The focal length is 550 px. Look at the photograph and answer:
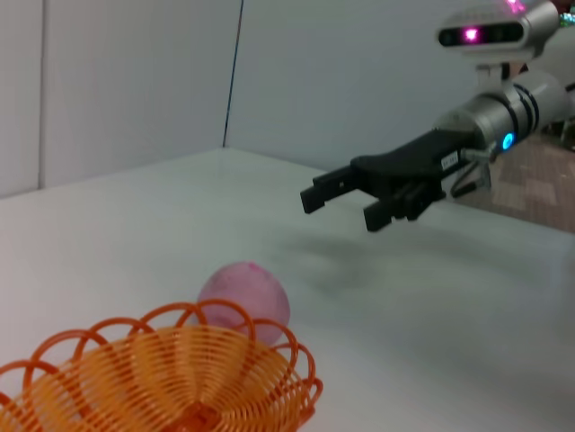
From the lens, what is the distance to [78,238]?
0.472 meters

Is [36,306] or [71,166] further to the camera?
[71,166]

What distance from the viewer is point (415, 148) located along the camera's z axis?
0.432 meters

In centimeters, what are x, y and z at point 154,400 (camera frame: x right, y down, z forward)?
(-6.3, 9.1, 27.6)

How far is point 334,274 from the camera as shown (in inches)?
18.88

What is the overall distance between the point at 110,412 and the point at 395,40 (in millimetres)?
635

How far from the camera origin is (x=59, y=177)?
22.91 inches

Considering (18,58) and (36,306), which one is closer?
(36,306)

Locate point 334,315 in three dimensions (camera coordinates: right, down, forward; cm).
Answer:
(4.0, 7.3, 41.1)

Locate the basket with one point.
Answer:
[162,378]

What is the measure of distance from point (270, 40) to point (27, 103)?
39.1 centimetres

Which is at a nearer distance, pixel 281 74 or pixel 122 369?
pixel 122 369

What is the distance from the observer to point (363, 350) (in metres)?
0.370

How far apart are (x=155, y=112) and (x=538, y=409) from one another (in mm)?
538

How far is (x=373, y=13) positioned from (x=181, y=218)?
406 millimetres

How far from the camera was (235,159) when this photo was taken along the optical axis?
32.01 inches

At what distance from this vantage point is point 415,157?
42.1 cm

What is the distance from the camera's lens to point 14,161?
0.526m
